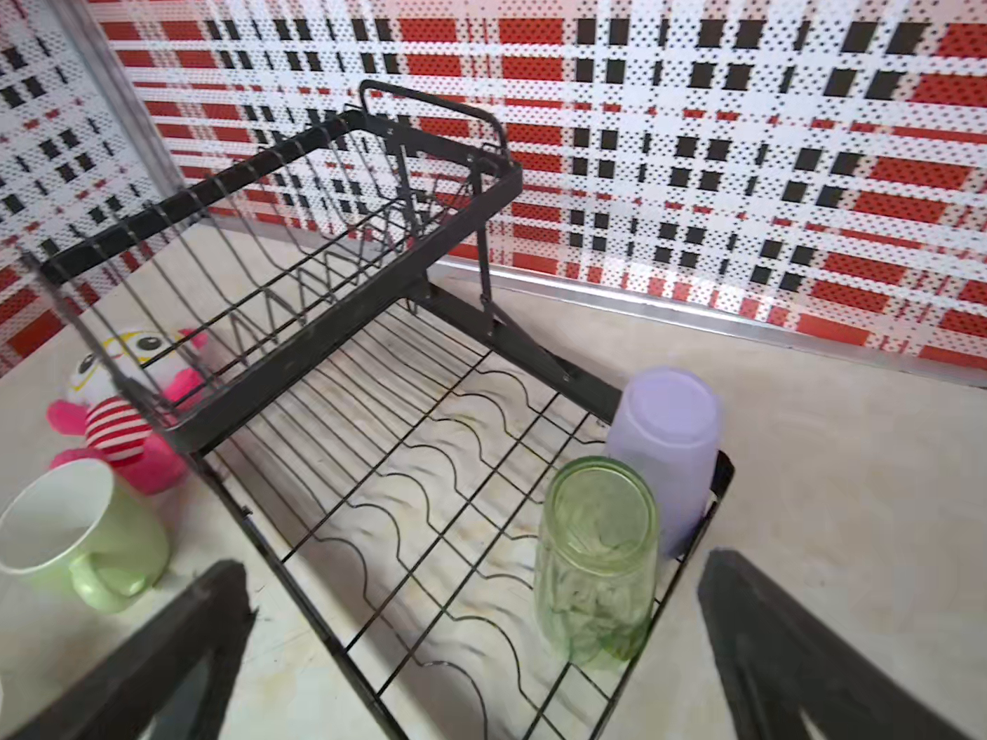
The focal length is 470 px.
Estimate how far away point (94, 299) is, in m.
0.760
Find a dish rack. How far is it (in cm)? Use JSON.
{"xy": [379, 413], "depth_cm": 49.5}
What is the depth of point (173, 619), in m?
0.073
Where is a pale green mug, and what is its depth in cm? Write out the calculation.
Position in the image: (81, 550)
Endpoints: (23, 489), (137, 596)
Apparent size = sqrt((137 - 23)**2 + (596 - 489)**2) = 156 px
Physical size ~ 11.7 cm
Depth = focal length * physical size / apparent size = 470 * 11.7 / 156 = 35.2 cm
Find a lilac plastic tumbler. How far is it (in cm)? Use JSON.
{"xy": [665, 428], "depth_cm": 29.7}
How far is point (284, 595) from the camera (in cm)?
39.6
